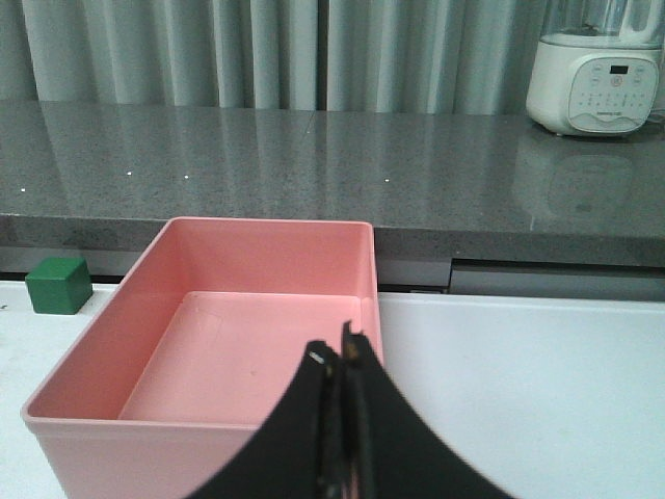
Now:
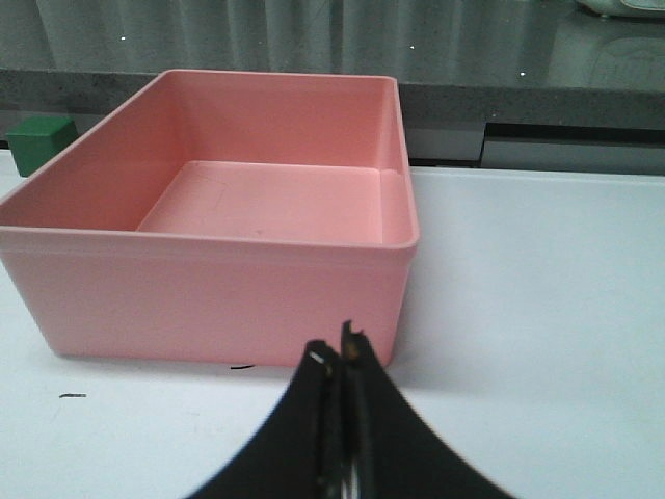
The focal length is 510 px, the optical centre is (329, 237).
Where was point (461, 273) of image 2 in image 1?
[432, 413]
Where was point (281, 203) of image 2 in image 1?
[271, 338]
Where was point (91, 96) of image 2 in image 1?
[102, 237]
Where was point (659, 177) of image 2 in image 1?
[607, 302]
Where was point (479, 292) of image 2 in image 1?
[447, 434]
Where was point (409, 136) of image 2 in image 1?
[386, 267]
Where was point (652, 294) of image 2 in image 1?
[595, 432]
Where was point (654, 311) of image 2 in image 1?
[596, 450]
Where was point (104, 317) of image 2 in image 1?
[121, 483]
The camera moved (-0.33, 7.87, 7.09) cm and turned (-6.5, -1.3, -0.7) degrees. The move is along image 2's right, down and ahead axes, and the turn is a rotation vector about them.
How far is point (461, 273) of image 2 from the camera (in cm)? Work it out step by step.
Match in image 1: (432, 413)
Lens distortion: small
With the camera's turn undone = (432, 413) rotated by (6.5, 1.3, 0.7) degrees = (439, 352)
Parallax in y = 352 - 273 = 79 px
Pixels from centre = 352 - 237 = 115 px
Depth = (focal length * move down - pixels from centre * move ahead) / parallax = (510 * 7.87 - 115 * 7.09) / 79 = (4013.7 - 815.35) / 79 = 3198.35 / 79 = 40.5 cm
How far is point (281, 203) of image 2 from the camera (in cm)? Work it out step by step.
Match in image 1: (271, 338)
Lens distortion: small
With the camera's turn undone = (271, 338) rotated by (6.5, 1.3, 0.7) degrees = (283, 278)
Parallax in y = 278 - 203 = 75 px
Pixels from centre = 278 - 237 = 41 px
Depth = (focal length * move down - pixels from centre * move ahead) / parallax = (510 * 7.87 - 41 * 7.09) / 75 = (4013.7 - 290.69) / 75 = 3723.01 / 75 = 49.6 cm
